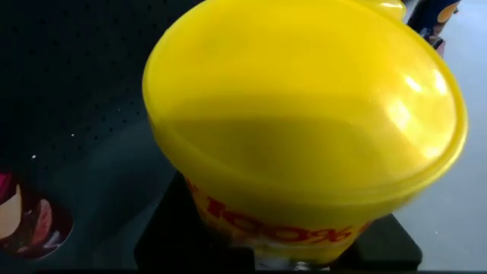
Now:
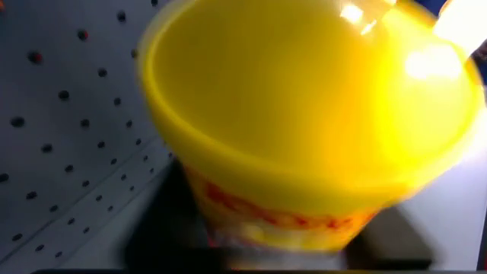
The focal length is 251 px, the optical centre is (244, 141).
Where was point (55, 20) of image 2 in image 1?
out of view
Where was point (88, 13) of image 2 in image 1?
out of view
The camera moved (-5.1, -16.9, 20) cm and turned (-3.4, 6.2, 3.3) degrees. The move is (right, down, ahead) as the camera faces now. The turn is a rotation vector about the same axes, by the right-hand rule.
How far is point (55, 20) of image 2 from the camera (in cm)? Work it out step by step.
Match in image 1: out of view, so can't triangulate
Depth: about 13.3 cm
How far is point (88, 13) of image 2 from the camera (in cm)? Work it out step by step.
Match in image 1: out of view, so can't triangulate
Depth: about 14.4 cm
